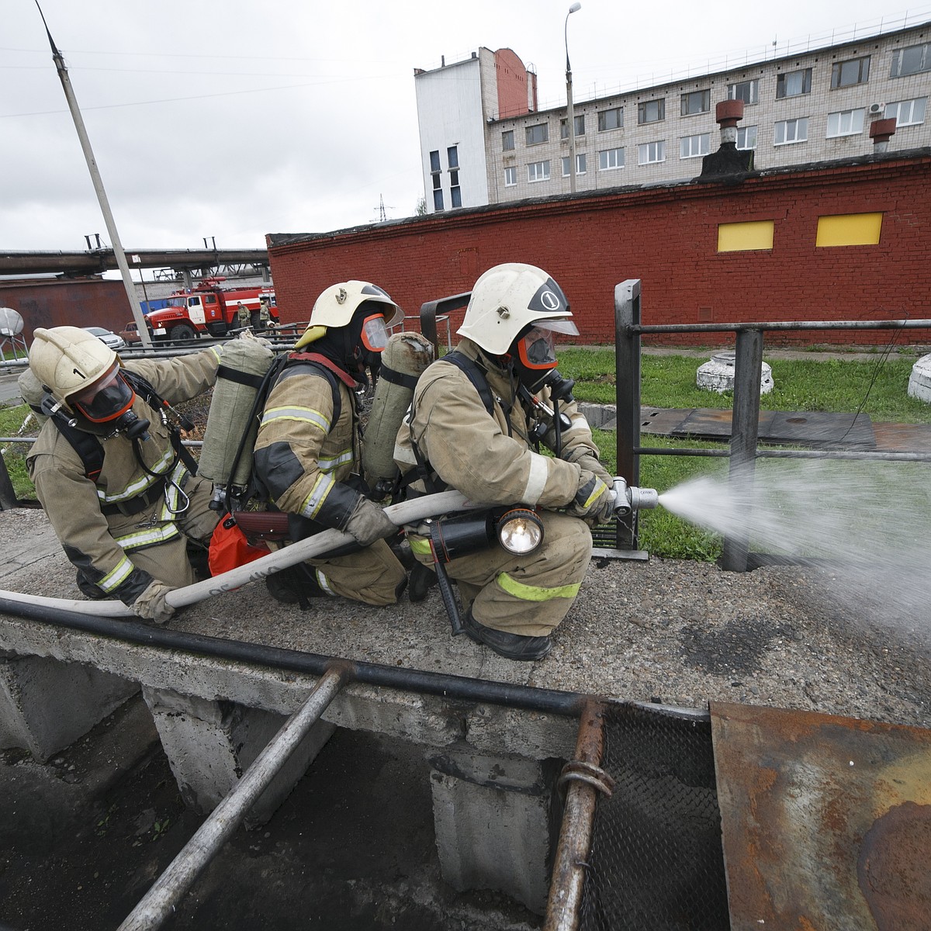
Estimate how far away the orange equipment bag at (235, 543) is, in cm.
284.2
